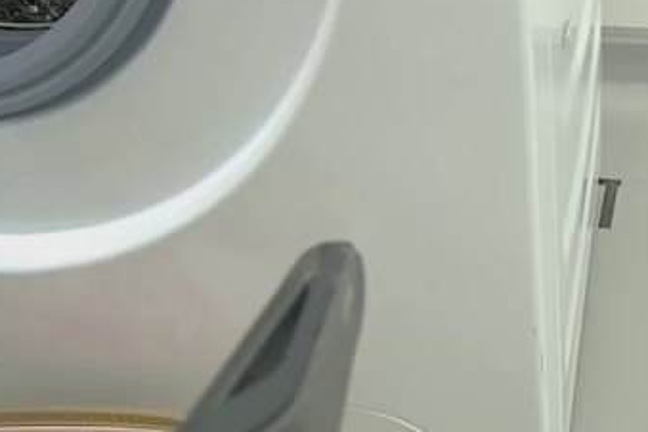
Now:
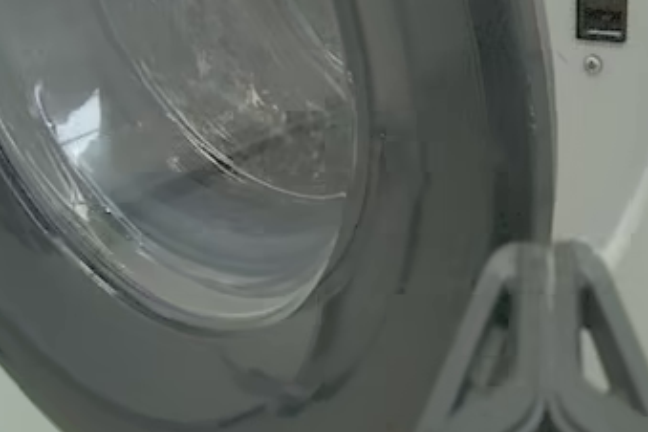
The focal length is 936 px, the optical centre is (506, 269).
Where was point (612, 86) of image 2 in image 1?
out of view
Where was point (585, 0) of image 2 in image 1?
out of view
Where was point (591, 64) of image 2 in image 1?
out of view
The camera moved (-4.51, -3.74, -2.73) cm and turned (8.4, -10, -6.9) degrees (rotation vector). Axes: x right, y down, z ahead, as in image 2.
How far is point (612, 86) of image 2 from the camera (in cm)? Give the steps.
Same point in image 1: out of view, so can't triangulate
Depth ≈ 39.4 cm
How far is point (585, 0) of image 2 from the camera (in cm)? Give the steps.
Same point in image 1: out of view, so can't triangulate
Depth ≈ 38.4 cm
